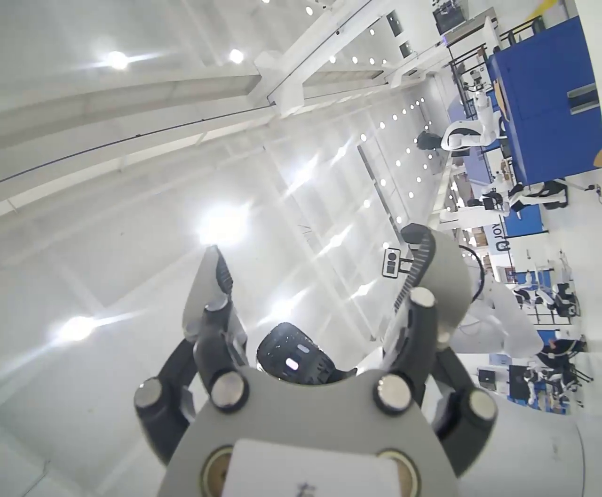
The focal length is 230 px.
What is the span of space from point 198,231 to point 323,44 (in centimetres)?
402.6

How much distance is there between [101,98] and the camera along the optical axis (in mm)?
2761

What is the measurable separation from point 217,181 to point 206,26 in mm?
2636

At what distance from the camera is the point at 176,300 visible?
11.442 feet

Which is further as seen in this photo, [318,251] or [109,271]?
[318,251]

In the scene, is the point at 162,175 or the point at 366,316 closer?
the point at 162,175

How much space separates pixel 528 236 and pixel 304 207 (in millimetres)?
4496

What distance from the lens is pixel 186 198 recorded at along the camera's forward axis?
3811 mm

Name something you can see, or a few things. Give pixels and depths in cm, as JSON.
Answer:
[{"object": "ceiling", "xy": [141, 141], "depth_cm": 331.4}]

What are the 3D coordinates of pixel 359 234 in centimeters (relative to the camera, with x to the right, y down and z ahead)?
(119.4, -5.8, 536.8)

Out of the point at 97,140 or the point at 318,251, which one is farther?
the point at 318,251

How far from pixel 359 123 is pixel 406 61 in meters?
1.97

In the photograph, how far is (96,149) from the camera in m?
2.98

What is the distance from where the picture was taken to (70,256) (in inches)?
115.22

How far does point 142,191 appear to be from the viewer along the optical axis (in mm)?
3494

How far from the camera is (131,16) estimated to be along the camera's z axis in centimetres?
279.3

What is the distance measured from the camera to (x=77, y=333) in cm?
283.0

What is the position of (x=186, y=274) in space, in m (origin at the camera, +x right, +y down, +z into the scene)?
(-2.036, 0.628, 3.609)
